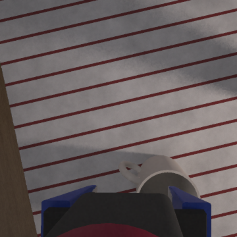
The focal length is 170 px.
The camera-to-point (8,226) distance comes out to 129 cm.
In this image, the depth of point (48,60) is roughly 35 cm.
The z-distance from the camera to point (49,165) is 35 cm.
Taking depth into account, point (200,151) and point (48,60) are 33 cm apart.
